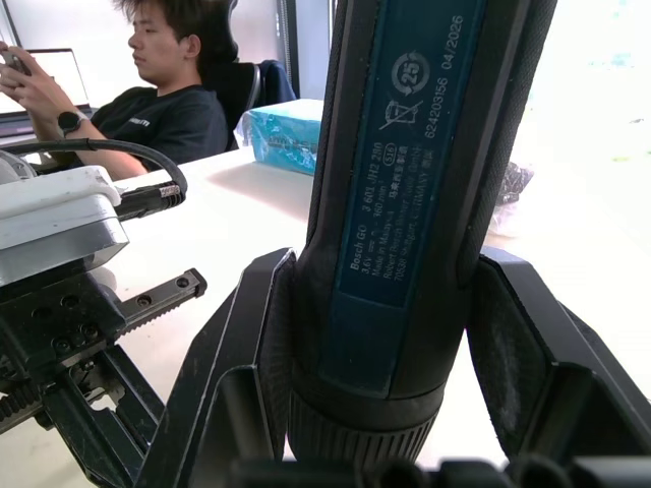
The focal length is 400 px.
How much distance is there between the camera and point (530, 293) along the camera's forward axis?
67 millimetres

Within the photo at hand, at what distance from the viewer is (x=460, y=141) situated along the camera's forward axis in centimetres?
6.3

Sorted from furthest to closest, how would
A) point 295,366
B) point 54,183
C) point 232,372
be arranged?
1. point 54,183
2. point 295,366
3. point 232,372

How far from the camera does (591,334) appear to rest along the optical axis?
0.203 feet

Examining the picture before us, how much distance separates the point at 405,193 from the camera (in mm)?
66

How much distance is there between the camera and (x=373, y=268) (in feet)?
0.234

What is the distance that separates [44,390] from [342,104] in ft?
0.465

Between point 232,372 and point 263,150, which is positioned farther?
point 263,150

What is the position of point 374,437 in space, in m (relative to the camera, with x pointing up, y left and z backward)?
(-0.042, -0.011, -0.084)

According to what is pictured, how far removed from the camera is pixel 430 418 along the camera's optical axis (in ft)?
0.292

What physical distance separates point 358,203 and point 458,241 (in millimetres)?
18

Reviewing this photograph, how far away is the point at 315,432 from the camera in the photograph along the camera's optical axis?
8.8 centimetres

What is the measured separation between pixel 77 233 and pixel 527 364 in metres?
0.127

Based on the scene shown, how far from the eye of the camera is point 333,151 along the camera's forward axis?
0.226 ft

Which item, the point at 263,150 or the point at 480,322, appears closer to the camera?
the point at 480,322

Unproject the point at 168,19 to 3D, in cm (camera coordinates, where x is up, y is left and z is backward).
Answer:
(54.0, 37.8, -95.6)

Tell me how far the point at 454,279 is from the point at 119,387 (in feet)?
0.423

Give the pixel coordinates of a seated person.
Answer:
(154, 93)
